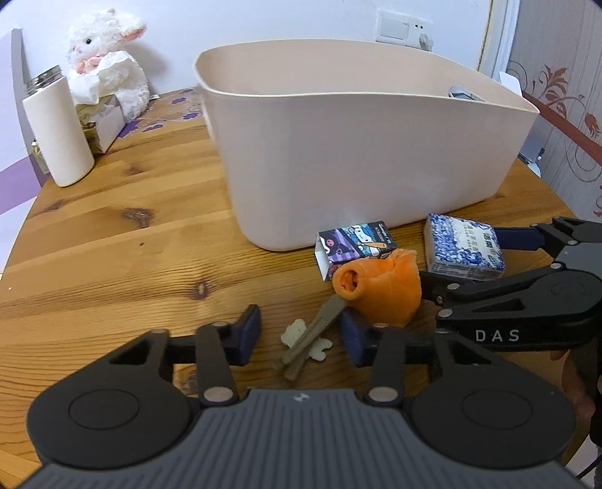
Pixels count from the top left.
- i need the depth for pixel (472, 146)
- Approximately 16 cm
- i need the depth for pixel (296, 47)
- Approximately 25 cm
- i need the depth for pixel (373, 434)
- Approximately 5 cm
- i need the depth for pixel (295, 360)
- Approximately 15 cm
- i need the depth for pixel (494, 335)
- Approximately 10 cm
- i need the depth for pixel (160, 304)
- Approximately 17 cm
